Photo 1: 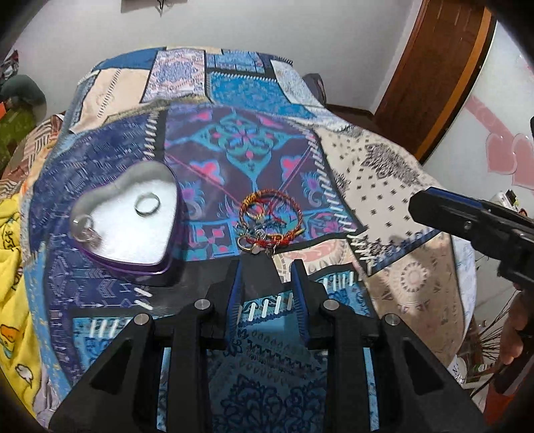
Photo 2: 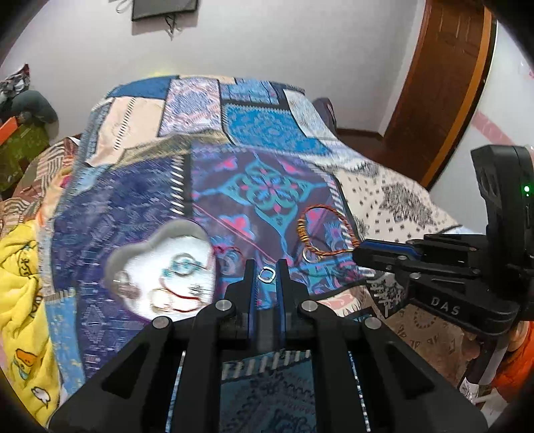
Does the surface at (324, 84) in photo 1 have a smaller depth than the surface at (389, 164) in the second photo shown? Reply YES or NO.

YES

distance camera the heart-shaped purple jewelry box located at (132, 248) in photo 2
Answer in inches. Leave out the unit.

5.9

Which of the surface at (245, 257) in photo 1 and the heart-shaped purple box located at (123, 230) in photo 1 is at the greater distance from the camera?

surface at (245, 257) in photo 1

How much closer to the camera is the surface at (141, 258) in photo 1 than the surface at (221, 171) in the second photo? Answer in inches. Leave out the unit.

5.3

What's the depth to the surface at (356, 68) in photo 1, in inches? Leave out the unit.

53.7

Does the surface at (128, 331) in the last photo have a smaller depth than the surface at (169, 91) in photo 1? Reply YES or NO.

YES

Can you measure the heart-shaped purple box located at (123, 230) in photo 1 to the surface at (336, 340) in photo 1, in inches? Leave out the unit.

5.9

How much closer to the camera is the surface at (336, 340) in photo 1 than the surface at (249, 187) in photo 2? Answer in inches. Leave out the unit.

7.1

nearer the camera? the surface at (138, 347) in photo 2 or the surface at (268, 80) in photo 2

surface at (138, 347) in photo 2

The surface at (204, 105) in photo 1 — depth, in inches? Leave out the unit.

9.9

